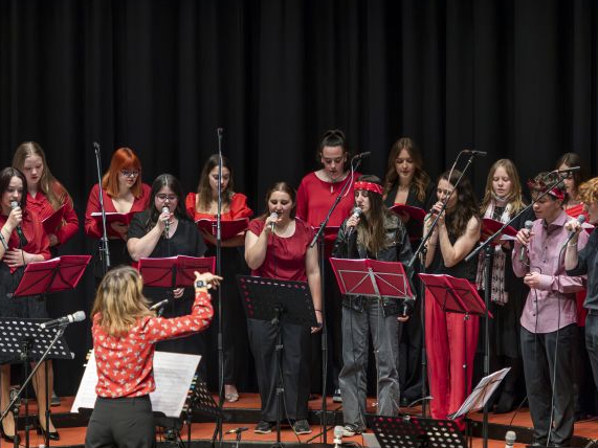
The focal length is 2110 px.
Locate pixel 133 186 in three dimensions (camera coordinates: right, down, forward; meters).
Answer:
(-1.24, -0.28, 15.79)

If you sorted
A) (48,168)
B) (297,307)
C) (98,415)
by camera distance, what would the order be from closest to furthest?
(98,415), (297,307), (48,168)

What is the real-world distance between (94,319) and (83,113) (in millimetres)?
7597

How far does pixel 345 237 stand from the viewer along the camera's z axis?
1414 cm

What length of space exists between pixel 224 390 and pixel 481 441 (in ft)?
8.24

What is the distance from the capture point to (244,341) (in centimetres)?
1726

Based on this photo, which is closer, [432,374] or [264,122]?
[432,374]

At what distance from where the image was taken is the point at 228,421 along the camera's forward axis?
15.5m

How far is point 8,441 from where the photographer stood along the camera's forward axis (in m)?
14.1

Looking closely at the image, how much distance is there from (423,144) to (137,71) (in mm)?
2645

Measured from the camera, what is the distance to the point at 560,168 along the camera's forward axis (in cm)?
1433

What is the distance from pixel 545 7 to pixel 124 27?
4.17m

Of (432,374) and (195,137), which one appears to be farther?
(195,137)

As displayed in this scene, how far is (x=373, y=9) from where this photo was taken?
1750cm

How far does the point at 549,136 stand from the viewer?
16087mm

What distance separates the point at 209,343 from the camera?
17.6m

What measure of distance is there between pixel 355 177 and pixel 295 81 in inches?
88.9

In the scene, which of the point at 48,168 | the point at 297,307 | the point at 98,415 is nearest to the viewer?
the point at 98,415

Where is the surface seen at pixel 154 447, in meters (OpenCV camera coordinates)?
(-0.74, 1.15, 10.80)

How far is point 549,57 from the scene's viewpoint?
1615cm

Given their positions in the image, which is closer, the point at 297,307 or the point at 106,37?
the point at 297,307

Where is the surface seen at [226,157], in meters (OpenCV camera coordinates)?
(-0.58, -0.53, 16.81)

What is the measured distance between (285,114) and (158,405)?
6.62 m
